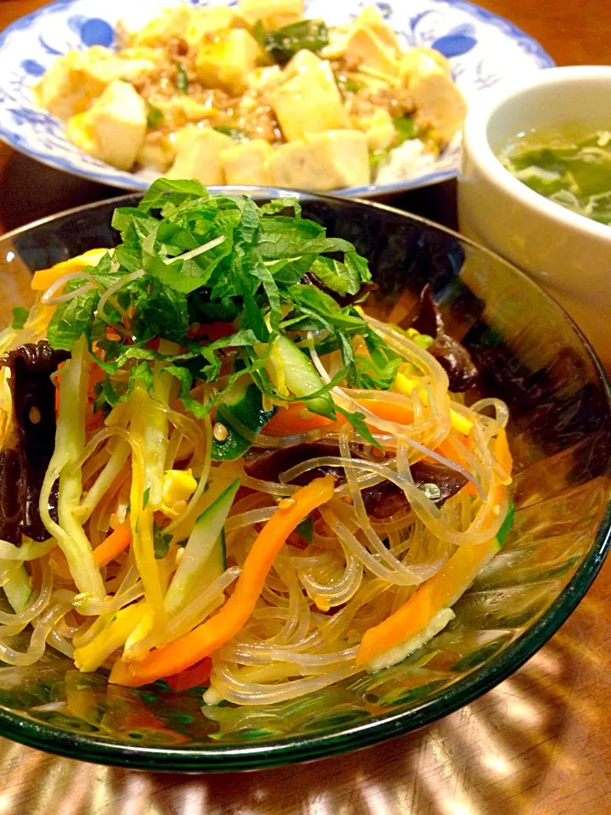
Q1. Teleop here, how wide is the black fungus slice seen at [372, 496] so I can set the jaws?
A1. about 1.5 centimeters

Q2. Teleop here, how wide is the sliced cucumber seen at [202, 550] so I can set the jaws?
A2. about 0.9 centimeters

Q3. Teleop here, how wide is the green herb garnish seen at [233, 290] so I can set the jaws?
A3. about 7.8 centimeters

